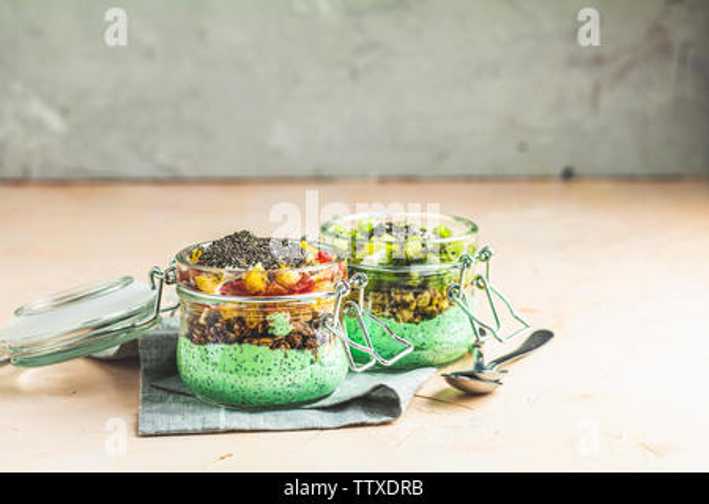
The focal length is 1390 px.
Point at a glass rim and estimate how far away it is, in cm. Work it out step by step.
Location: (216, 270)
Edge pixels: (175, 262), (345, 259)
Apparent span = √((345 − 175)² + (262 − 259)²) = 170 px
Real span ≈ 9.5 cm
Depth = focal length × real span / apparent span = 1390 × 9.5 / 170 = 77.7 cm
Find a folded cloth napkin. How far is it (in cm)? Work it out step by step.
Location: (208, 419)
Edge pixels: (142, 394), (407, 403)
Apparent span = √((407 − 142)² + (403 − 394)²) = 265 px
Real span ≈ 14.8 cm
Depth = focal length × real span / apparent span = 1390 × 14.8 / 265 = 77.6 cm
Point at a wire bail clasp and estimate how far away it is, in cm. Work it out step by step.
Location: (489, 295)
Edge pixels: (464, 255), (503, 342)
Apparent span = √((503 − 464)² + (342 − 255)²) = 95 px
Real span ≈ 5.7 cm
Depth = focal length × real span / apparent span = 1390 × 5.7 / 95 = 83.4 cm
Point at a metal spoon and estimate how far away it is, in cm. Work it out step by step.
Location: (492, 372)
Edge pixels: (456, 388), (552, 333)
Apparent span = √((552 − 456)² + (388 − 333)²) = 111 px
Real span ≈ 6.4 cm
Depth = focal length × real span / apparent span = 1390 × 6.4 / 111 = 80.1 cm
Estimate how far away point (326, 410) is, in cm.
77.0
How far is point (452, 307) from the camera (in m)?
0.83
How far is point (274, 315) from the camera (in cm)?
74.9
